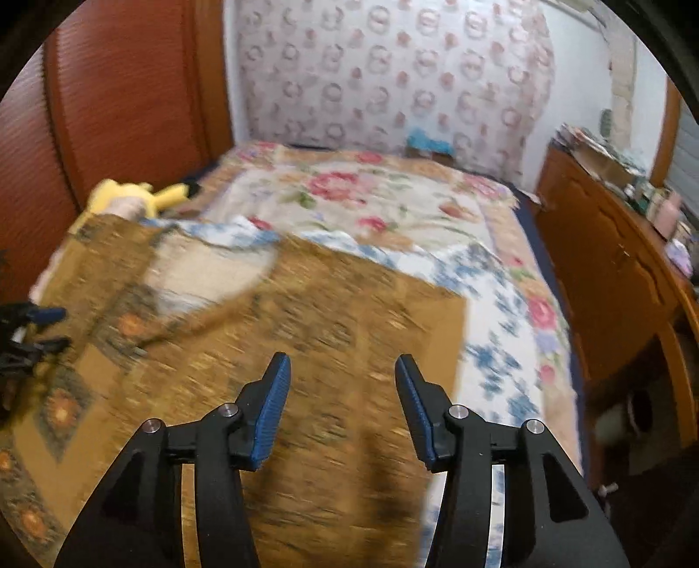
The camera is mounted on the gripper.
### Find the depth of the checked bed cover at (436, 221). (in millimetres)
I don't see the checked bed cover anywhere in the frame.

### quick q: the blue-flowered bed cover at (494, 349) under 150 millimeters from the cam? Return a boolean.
false

